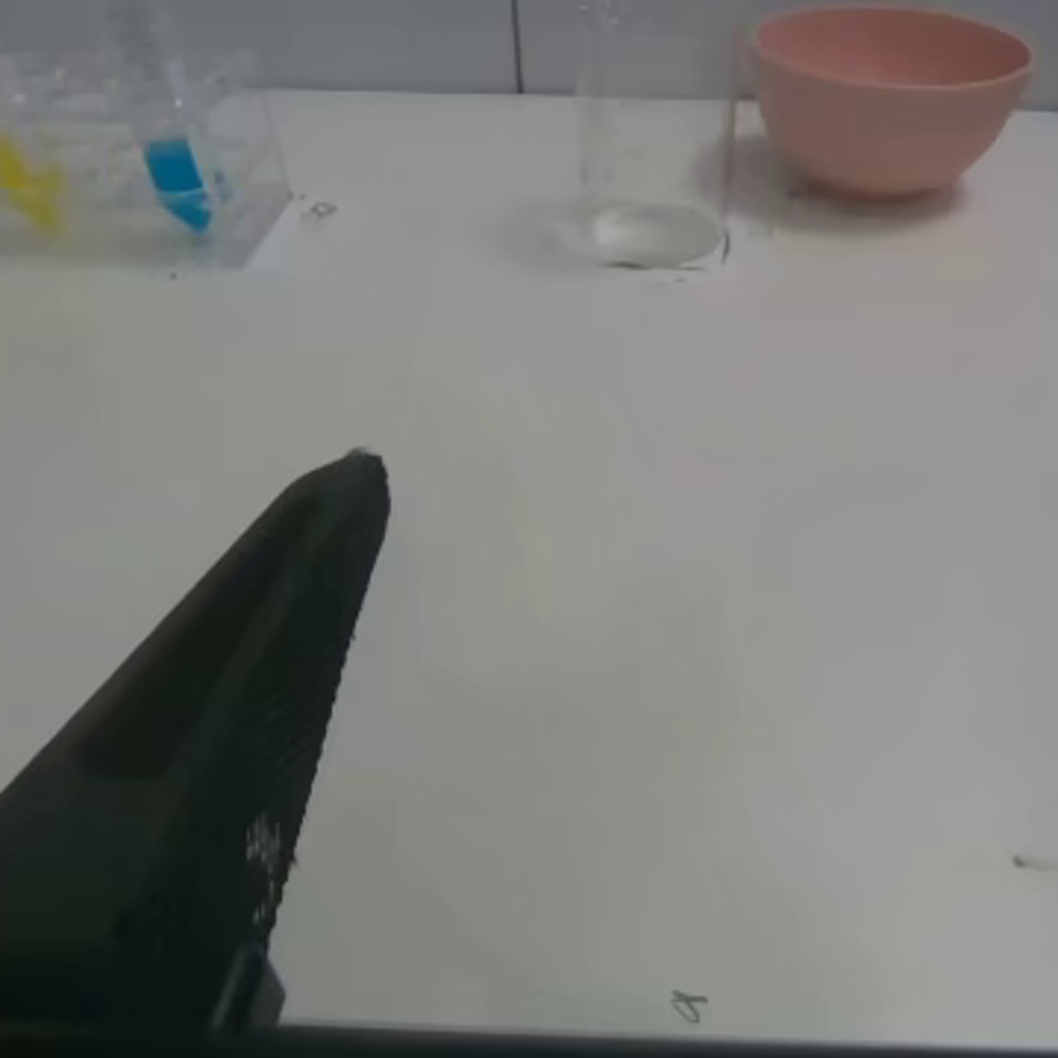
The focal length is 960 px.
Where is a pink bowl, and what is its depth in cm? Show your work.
Position in the image: (886, 89)
Endpoints: (759, 101), (1018, 101)
Span in the image = 1018 − 759 = 259 px
True span ≈ 12.9 cm
Depth = focal length × true span / span in the image = 960 × 12.9 / 259 = 47.8 cm
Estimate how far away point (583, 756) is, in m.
0.26
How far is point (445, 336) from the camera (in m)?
0.41
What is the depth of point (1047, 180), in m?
0.56
